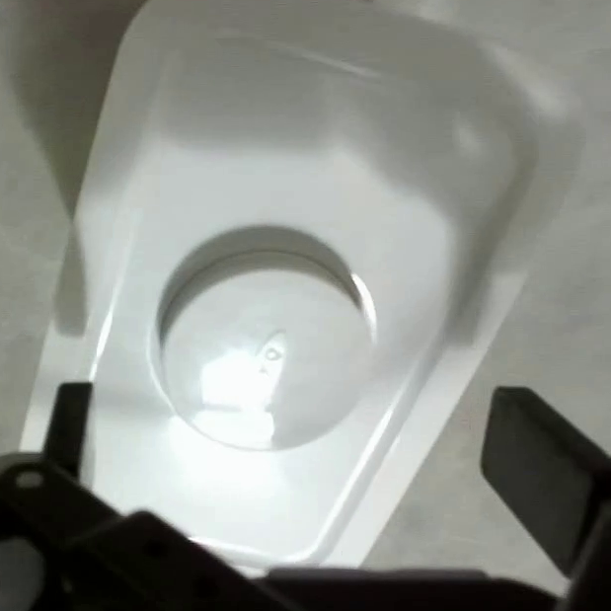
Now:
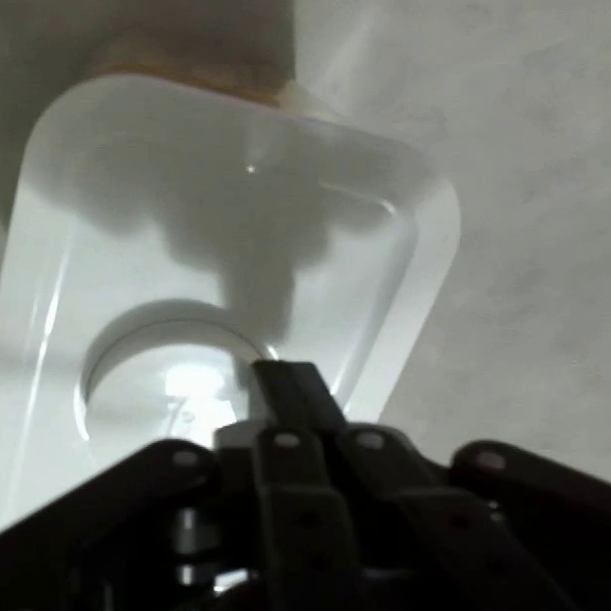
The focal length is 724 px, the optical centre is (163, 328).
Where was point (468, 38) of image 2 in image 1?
[536, 32]
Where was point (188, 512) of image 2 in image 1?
on the gripper
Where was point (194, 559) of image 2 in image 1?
on the gripper
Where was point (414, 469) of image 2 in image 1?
on the gripper
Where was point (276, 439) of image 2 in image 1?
on the gripper
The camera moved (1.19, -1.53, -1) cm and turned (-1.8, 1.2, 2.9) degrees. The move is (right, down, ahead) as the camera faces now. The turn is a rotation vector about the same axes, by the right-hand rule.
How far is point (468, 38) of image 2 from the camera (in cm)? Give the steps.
Match in image 1: (536, 32)
Lens distortion: small
Without the rotation = (536, 32) rotated by (1.8, -1.2, -2.9) degrees = (506, -10)
Shift in y = -10 − 38 = -48 px
Pixels from centre = -10 − 328 = -338 px
Depth = (focal length × move down − pixels from centre × move ahead) ÷ shift = (724 × (-1.53) − (-338) × (-1)) ÷ (-48) = (-1107.72 − 338) ÷ (-48) = -1445.72 ÷ (-48) = 30.1 cm
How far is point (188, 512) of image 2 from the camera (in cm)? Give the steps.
Match in image 1: it moves with the camera, so can't triangulate
Estimated depth ≈ 11.6 cm
